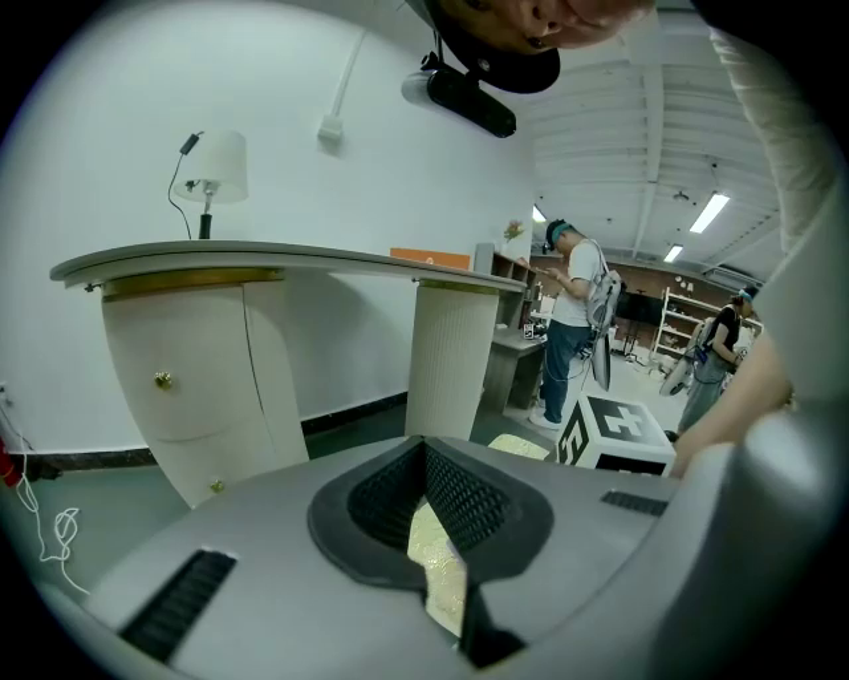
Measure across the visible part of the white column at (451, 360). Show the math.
Physical size ≈ 26.0 cm
Endpoints: (411, 357), (486, 364)
Size in the image = √((486 − 411)² + (364 − 357)²) = 75 px
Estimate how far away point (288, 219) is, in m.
0.588
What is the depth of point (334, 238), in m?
0.721
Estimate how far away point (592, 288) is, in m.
1.064
